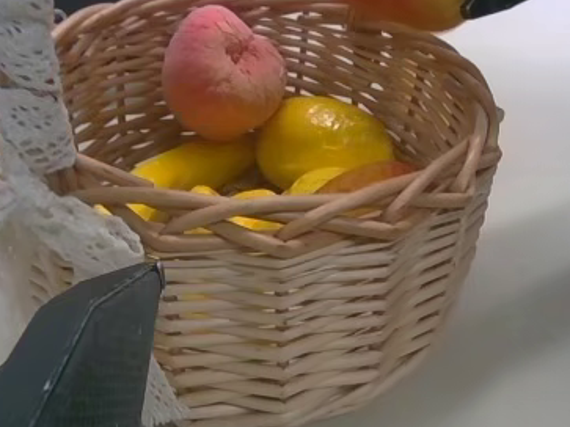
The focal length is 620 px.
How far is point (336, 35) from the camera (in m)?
0.318
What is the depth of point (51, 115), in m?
0.165
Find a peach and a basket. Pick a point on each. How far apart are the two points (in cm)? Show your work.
Peach: at (222, 69), depth ≈ 29.2 cm
Basket: at (295, 321), depth ≈ 19.0 cm
Gap in the image plane ≈ 11.1 cm
Depth gap = 29.2 - 19.0 = 10.2 cm
Total distance = sqrt(gap in the image plane^2 + depth gap^2) = sqrt(11.1^2 + 10.2^2) = 15.1 cm
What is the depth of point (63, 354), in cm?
6.8
